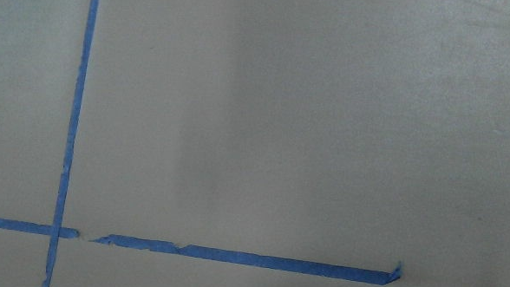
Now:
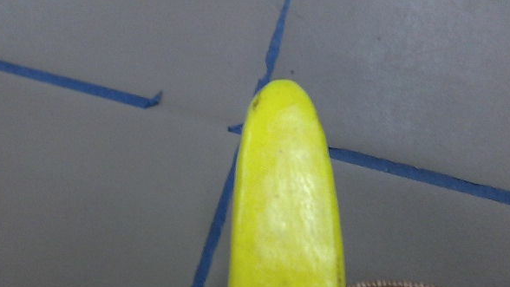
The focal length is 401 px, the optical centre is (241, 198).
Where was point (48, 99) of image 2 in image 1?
[260, 285]
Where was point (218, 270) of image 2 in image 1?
out of view
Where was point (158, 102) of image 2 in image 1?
[400, 276]
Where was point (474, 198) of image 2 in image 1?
out of view
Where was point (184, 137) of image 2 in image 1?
out of view
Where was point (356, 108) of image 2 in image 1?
out of view
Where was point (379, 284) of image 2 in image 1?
out of view
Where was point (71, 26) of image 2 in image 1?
[265, 196]
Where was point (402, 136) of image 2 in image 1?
out of view
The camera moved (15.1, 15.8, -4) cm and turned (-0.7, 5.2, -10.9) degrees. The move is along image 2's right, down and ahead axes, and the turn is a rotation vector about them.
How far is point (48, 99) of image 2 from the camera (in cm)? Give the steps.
Same point in image 1: (260, 285)
Lens distortion: small
Without the rotation = (260, 285) rotated by (0.7, -5.2, 10.9) degrees = (207, 279)
Disparity in y = 279 - 99 = 180 px
Pixels from centre = 279 - 198 = 81 px
Depth = (focal length * move down - pixels from centre * move ahead) / disparity = (401 * 15.8 - 81 * (-4)) / 180 = (6335.8 - (-324)) / 180 = 6659.8 / 180 = 37.0 cm
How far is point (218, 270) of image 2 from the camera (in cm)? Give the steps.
Same point in image 1: out of view, so can't triangulate
Depth by eye ≈ 31.9 cm
